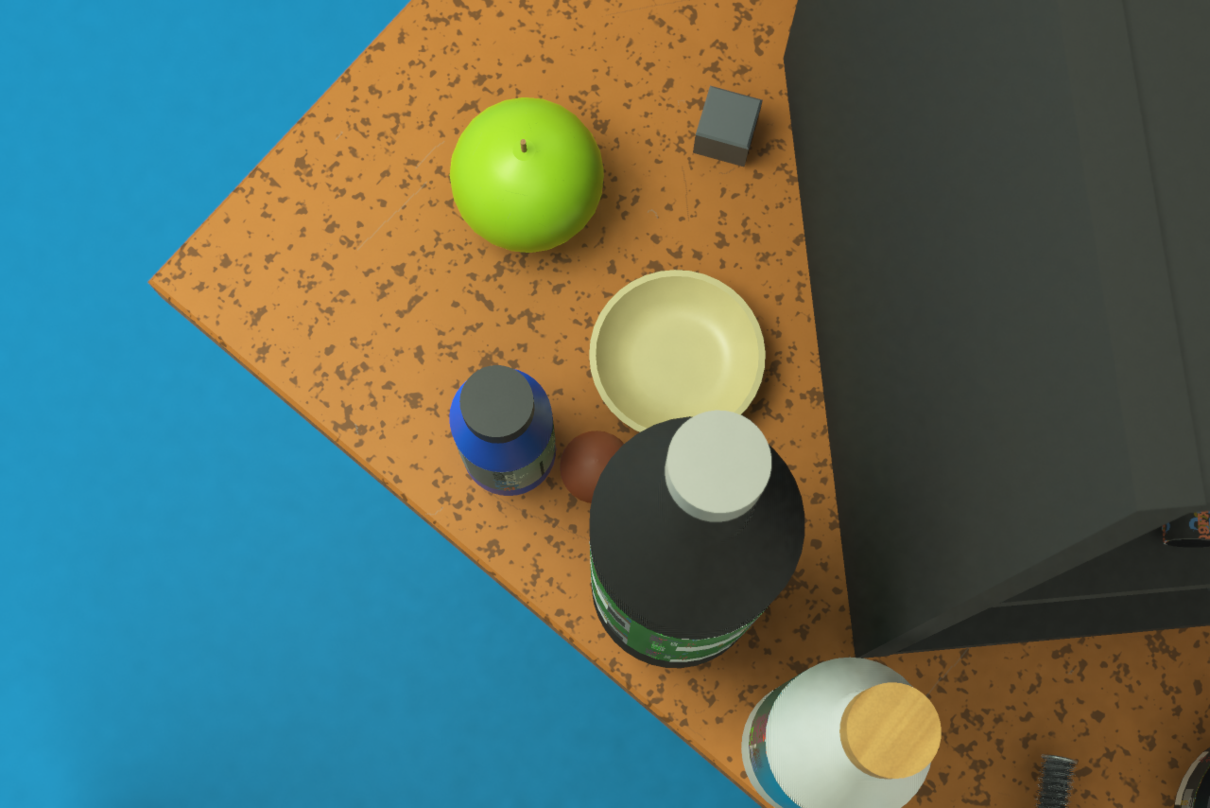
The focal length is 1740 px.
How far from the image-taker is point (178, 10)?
66.75 inches

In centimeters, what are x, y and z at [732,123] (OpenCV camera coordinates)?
(5.9, -13.1, 81.6)

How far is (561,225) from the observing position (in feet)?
2.572

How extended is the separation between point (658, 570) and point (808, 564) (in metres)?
0.230

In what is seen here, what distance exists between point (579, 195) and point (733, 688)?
0.759ft

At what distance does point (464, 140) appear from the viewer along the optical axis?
30.92 inches

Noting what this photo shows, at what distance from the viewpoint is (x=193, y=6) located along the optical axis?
5.566 feet

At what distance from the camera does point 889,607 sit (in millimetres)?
689

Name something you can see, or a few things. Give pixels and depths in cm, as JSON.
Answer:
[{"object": "bowl", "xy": [676, 349], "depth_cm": 81.4}]

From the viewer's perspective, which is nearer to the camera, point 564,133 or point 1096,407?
point 1096,407

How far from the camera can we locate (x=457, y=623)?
1567 millimetres

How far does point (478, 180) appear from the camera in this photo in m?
0.775

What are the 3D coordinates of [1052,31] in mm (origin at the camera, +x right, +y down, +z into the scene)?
(104, -87, 406)

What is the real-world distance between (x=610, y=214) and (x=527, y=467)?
149 millimetres

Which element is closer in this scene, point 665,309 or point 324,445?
point 665,309

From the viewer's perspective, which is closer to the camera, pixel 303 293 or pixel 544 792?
pixel 303 293

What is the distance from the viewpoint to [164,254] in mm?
1642

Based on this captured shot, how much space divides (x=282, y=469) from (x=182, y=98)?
37.8 centimetres
